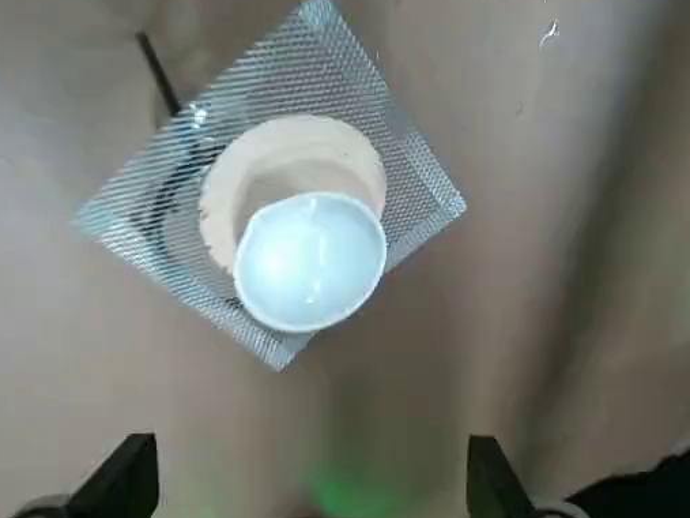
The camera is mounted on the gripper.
In the wrist view, how should the gripper be shifted to sit in line with the crucible at <310, 259>? Report lengths in millimeters. Answer in a sentence.
=> That's 6 millimetres to the left and 48 millimetres up.
Forward gap along the approach axis between gripper tips and the crucible at <310, 259>? Report lengths in millimeters. Answer in a sentence.
=> The crucible at <310, 259> is 63 millimetres ahead.
